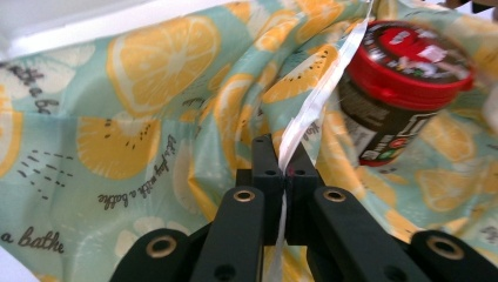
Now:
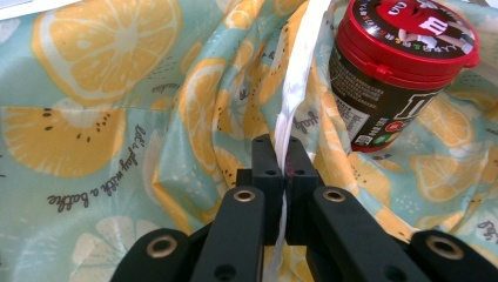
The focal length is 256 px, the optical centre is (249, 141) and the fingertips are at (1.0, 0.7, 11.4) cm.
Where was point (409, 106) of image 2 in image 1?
[412, 124]
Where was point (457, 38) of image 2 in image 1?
[453, 65]
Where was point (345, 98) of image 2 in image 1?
[353, 116]
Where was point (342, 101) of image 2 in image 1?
[350, 119]
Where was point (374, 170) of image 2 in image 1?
[380, 183]
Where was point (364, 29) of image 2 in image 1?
[369, 57]
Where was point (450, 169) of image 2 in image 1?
[453, 182]
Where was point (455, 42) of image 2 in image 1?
[452, 69]
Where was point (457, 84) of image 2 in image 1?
[458, 102]
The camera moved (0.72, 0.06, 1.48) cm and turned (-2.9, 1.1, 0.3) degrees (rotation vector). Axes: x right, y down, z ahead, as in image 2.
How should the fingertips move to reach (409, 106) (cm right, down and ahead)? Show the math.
In image 1: (412, 124)
Lens distortion: small
Without the rotation = (412, 124) rotated by (2.9, -1.1, -0.3) degrees = (406, 110)
Disparity in y = 110 - 106 = 4 px, too small to triangulate
Depth by eye ≈ 13.2 cm
Right of the camera = (x - centre x) × depth / focal length = (409 - 249) × 13.2 / 256 = 8.2 cm
Down from the camera = (y - centre y) × depth / focal length = (106 - 141) × 13.2 / 256 = -1.8 cm
From the fingertips = (right, down, depth) - fingertips = (8.2, -1.8, 13.2) - (1.0, 0.7, 11.4) = (7.2, -2.5, 1.8) cm
Between the fingers? no
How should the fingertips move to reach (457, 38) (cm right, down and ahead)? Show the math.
In image 1: (453, 65)
Lens distortion: small
Without the rotation = (453, 65) rotated by (2.9, -1.1, -0.3) degrees = (448, 51)
Disparity in y = 51 - 38 = 13 px
Pixels from centre = 51 - 141 = -90 px
Depth = (focal length × move down - pixels from centre × move ahead) / disparity = (256 × 0.06 - (-90) × 1.48) / 13 = (15.36 - (-133.2)) / 13 = 148.56 / 13 = 11.4 cm
Right of the camera ≈ 9.4 cm
Down from the camera ≈ -4.7 cm
From the fingertips = (right, down, depth) - fingertips = (9.4, -4.7, 11.4) - (1.0, 0.7, 11.4) = (8.4, -5.4, 0.0) cm
Between the fingers? no
